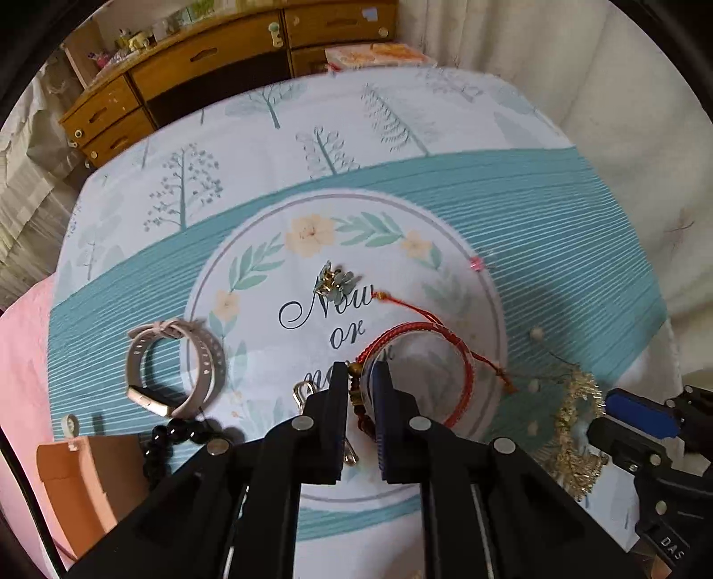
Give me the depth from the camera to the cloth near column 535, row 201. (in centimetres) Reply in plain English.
Measured from the camera, the cloth near column 535, row 201 is 18.5 centimetres away.
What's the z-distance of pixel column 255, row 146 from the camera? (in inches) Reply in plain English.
Pixel column 255, row 146 is at a depth of 8.2 inches.
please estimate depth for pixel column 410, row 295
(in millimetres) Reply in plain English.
The depth of pixel column 410, row 295 is 159 millimetres.
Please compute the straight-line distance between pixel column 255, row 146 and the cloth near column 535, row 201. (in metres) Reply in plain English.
The 3D distance between pixel column 255, row 146 and the cloth near column 535, row 201 comes to 0.250 metres.
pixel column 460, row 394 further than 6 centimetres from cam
Yes.
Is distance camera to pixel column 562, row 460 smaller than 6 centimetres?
No.
